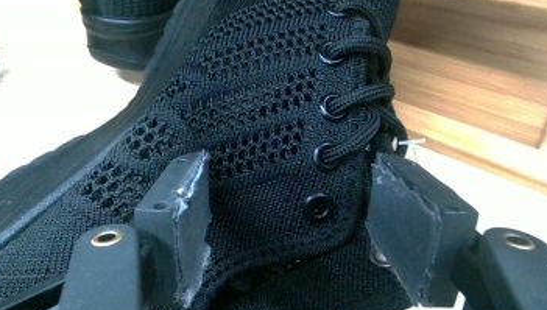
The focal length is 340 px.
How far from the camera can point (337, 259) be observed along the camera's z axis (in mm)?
103

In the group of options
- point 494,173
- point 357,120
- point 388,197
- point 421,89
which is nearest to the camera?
point 388,197

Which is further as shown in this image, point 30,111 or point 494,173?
point 30,111

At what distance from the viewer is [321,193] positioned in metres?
0.10

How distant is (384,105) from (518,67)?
17.8 cm

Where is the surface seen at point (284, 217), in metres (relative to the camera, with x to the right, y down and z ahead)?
(0.003, 0.019, 0.105)

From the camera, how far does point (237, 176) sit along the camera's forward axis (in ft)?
0.36

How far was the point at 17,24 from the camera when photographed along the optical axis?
0.35m

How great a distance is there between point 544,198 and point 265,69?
16.7 centimetres

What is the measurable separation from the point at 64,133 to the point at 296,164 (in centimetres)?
21.0

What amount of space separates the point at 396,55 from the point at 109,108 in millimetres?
220

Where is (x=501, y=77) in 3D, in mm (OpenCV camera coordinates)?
(152, -52, 231)

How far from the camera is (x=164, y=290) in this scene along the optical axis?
0.07m

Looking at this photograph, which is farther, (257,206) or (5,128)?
(5,128)

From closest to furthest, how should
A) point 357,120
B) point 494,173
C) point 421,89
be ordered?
point 357,120, point 494,173, point 421,89

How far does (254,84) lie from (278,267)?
0.06 meters

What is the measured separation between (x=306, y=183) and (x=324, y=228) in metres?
0.01

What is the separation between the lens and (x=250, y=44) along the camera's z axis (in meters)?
0.13

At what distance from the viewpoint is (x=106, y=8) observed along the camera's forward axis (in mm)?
228

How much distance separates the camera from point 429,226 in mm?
71

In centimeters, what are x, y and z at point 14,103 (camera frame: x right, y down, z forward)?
(-21.2, -4.2, 27.0)

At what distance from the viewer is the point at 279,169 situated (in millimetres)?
108

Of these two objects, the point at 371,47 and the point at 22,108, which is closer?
the point at 371,47
